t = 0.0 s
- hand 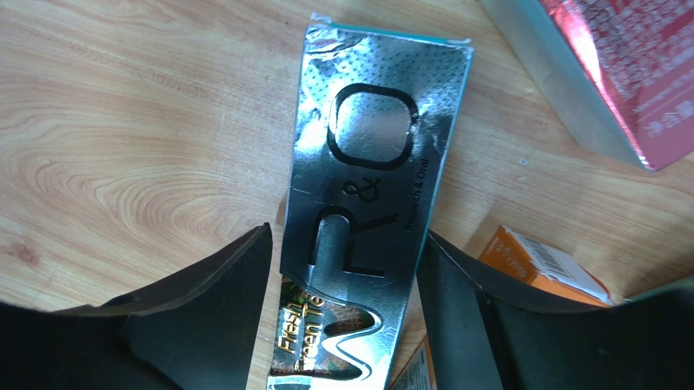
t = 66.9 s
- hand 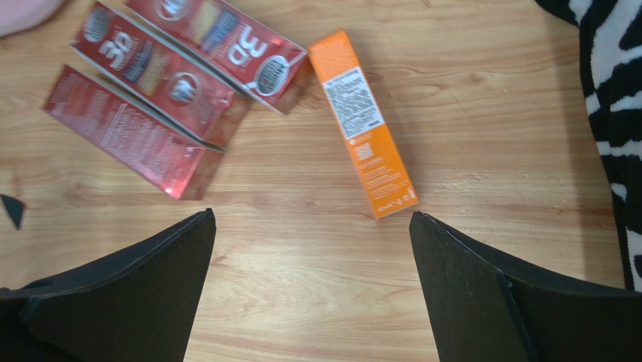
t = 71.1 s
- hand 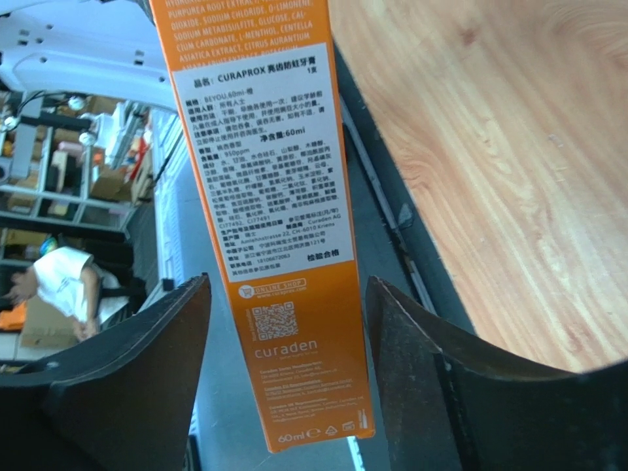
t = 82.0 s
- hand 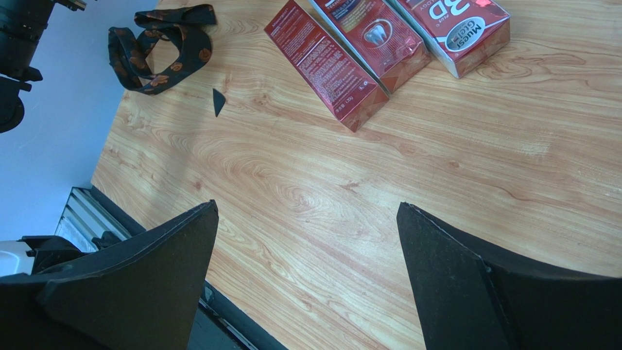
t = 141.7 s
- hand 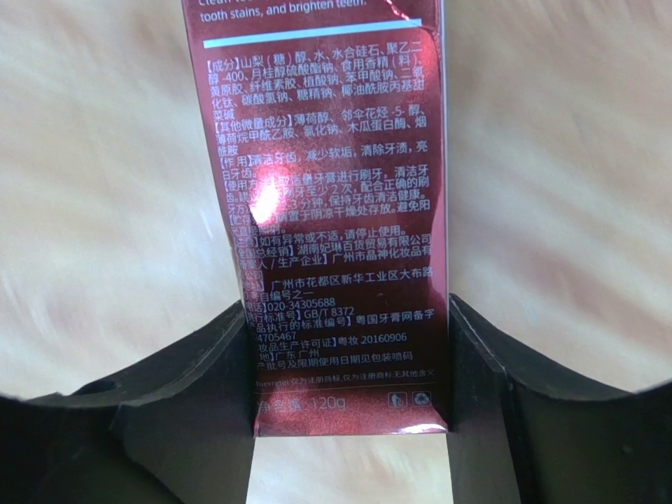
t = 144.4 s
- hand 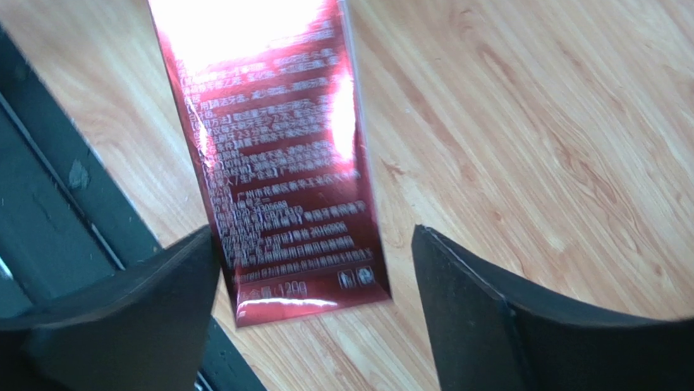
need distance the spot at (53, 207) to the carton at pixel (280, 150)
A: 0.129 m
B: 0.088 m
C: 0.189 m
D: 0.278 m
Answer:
D
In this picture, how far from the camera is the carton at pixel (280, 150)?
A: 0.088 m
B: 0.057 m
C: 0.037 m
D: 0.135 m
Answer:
D
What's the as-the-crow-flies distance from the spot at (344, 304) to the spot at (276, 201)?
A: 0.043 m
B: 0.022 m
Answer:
A
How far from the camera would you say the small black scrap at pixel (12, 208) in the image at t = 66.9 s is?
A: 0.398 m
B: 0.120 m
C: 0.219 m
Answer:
A
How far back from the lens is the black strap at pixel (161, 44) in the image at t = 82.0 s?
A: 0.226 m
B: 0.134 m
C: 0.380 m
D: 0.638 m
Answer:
D
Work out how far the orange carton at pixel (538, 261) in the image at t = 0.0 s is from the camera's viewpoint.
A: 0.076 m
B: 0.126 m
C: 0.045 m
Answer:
B
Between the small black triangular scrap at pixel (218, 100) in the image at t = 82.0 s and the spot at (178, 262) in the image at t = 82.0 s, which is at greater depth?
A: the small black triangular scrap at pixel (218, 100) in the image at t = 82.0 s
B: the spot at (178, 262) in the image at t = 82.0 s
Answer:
A
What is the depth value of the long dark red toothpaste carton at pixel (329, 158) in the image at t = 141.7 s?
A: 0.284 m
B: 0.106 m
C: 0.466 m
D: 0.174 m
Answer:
B
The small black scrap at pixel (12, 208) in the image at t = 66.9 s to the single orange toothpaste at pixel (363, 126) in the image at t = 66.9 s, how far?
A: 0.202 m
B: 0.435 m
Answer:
B
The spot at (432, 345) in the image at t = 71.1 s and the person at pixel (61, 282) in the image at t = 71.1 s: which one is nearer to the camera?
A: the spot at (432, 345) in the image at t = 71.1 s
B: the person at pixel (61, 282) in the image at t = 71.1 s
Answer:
A
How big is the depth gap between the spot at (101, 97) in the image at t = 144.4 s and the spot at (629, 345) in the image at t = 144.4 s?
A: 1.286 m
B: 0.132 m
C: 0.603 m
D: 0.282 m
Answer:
D
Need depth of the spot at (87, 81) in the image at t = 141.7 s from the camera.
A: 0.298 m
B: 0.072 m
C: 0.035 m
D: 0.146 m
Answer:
D
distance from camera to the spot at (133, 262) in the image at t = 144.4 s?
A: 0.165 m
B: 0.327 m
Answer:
B
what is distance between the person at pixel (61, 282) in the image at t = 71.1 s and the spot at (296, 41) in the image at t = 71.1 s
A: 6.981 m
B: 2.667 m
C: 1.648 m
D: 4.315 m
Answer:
B
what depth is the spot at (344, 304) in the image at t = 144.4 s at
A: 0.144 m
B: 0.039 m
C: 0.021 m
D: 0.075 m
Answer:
A
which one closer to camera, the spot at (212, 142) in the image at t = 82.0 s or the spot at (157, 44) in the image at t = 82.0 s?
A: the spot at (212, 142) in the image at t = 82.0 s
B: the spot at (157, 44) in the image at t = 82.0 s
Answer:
A
